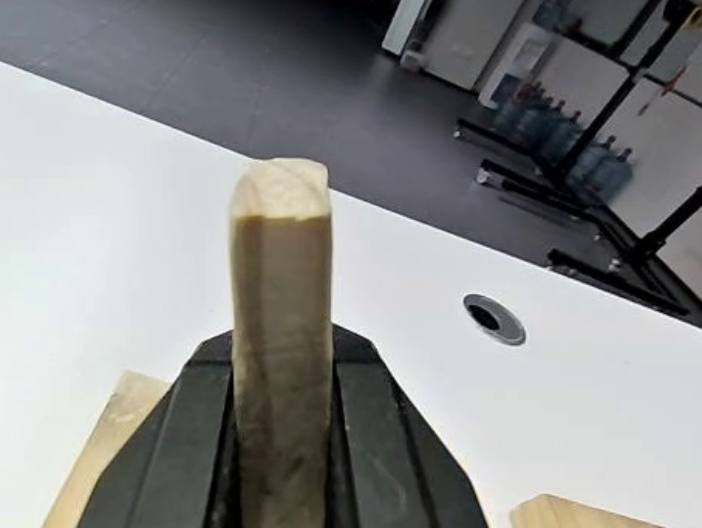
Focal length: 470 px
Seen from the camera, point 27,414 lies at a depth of 179 millimetres.
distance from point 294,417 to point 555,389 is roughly 354 millimetres
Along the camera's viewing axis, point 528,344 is 403 millimetres out.
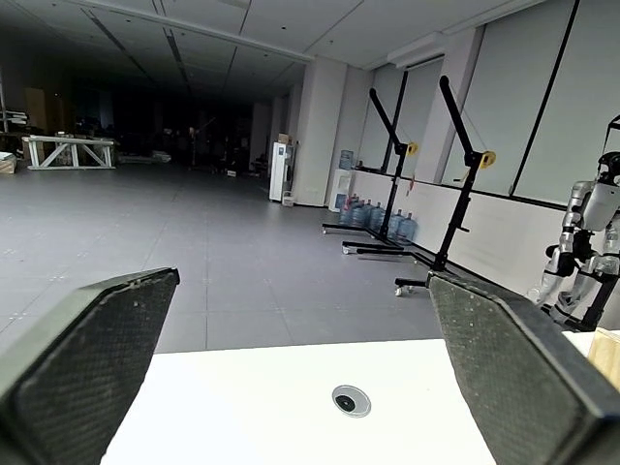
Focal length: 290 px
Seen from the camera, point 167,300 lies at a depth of 91 millimetres.
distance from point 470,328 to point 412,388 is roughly 468 millimetres
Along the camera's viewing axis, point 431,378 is 510 millimetres out.
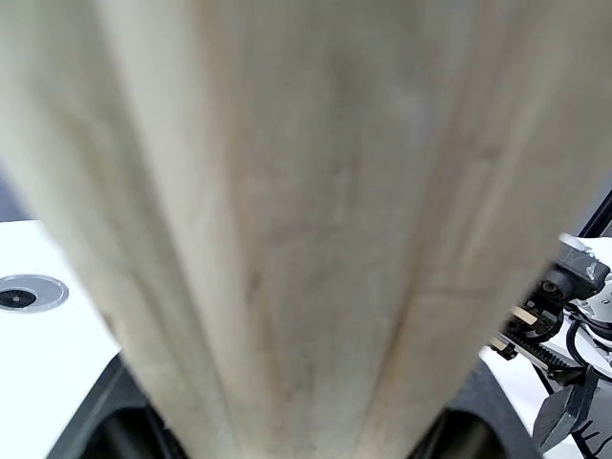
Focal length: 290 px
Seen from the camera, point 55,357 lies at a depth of 218 millimetres.
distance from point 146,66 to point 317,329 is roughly 43 millimetres
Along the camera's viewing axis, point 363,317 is 47 millimetres out.
